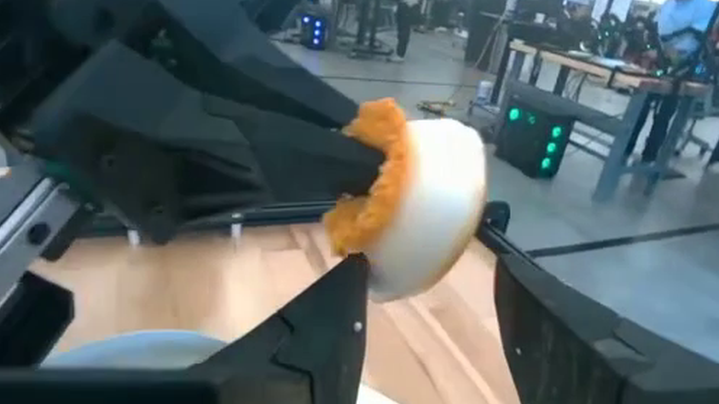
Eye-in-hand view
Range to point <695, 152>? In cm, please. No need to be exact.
The depth is 396 cm.
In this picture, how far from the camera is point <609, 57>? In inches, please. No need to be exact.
Estimated at 122 in.
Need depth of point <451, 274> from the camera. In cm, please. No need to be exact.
About 54 cm from the camera.
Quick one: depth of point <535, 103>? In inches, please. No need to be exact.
Its depth is about 128 in.
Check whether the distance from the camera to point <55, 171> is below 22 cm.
yes
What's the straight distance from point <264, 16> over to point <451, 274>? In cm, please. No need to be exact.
Just about 40 cm.
